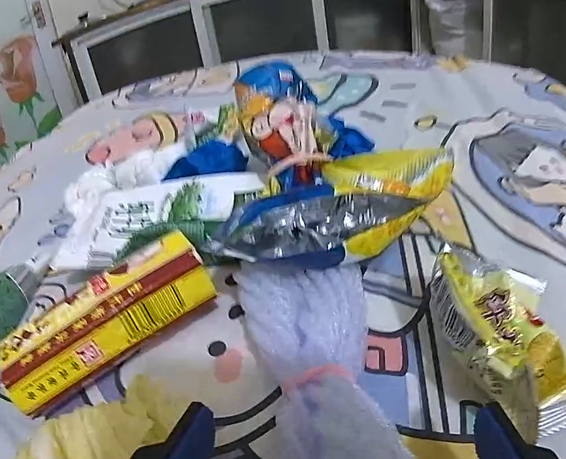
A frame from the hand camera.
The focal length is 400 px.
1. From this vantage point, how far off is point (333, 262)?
0.182 m.
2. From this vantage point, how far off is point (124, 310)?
0.175 m.
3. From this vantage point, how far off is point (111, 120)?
0.579 m.
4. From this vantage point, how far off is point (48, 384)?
0.157 m.
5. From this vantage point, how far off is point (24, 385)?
0.150 m.
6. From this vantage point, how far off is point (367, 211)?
0.183 m.
